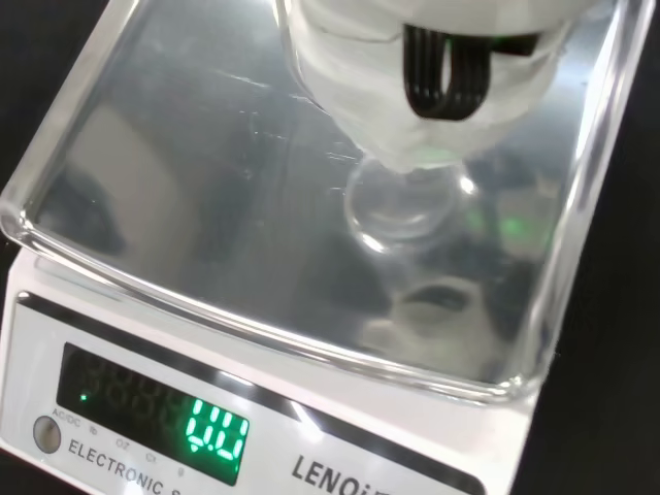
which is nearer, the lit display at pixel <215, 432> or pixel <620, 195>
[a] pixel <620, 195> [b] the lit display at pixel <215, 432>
[b] the lit display at pixel <215, 432>
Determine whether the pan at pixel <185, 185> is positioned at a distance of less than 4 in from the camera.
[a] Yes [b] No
[b] No
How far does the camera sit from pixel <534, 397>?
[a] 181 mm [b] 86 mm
[a] 181 mm
